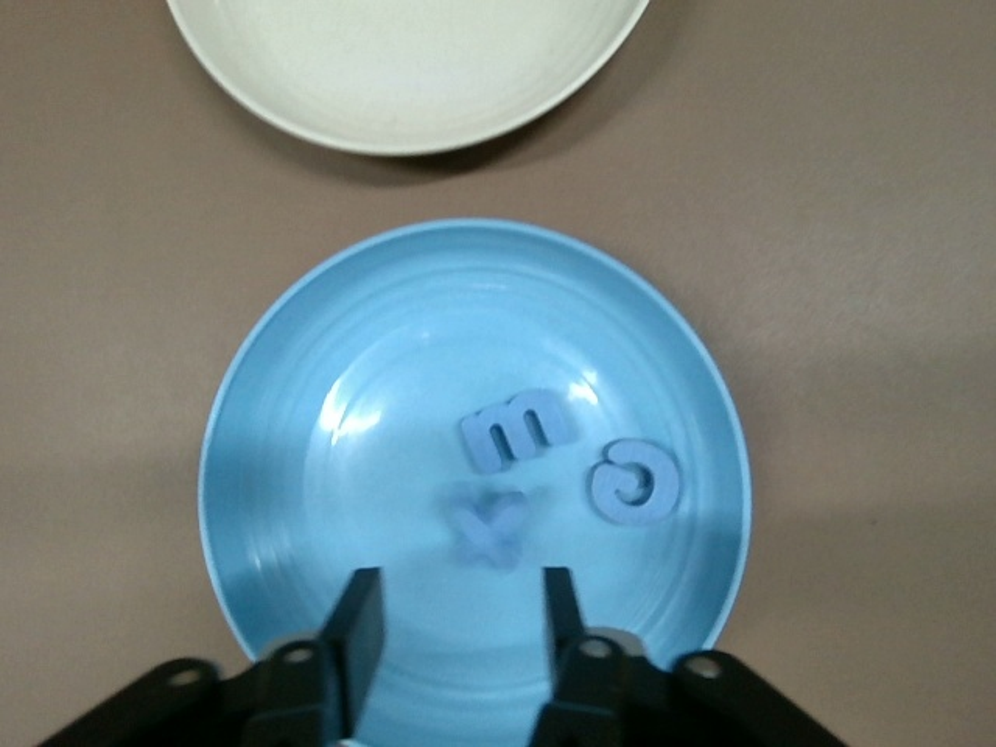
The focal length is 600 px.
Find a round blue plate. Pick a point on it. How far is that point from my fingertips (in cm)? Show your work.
Where the fingertips would meet: pixel (462, 595), depth ≈ 16.4 cm
Round blue plate: pixel (312, 391), depth ≈ 24.7 cm
Forward = object depth − fingertip depth = 24.7 − 16.4 = 8.3 cm
Right of the fingertips ≈ -6.7 cm
Down from the fingertips ≈ -5.3 cm
Straight-line distance = √(forward² + right² + down²) = √(8.3² + (-6.7)² + (-5.3)²) = 11.9 cm
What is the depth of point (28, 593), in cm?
26.6
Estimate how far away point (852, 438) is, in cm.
23.6
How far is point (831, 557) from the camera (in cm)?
23.6
